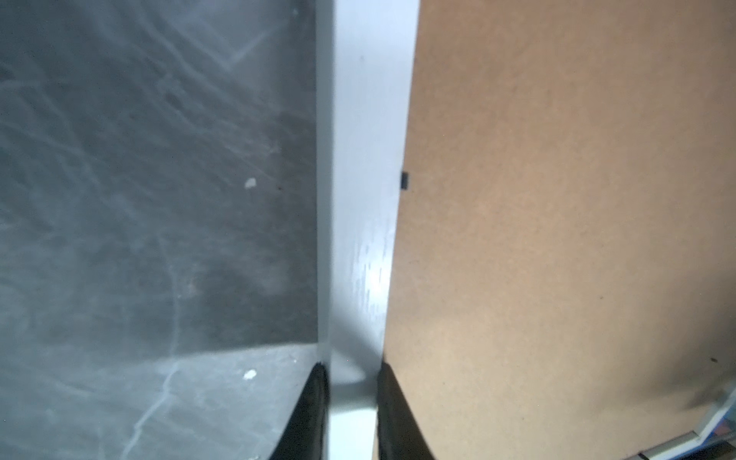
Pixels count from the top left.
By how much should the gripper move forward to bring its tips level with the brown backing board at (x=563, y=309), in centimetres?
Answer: The brown backing board at (x=563, y=309) is 1.8 centimetres ahead.
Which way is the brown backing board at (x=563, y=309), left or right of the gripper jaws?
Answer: Pretty sure it's right.
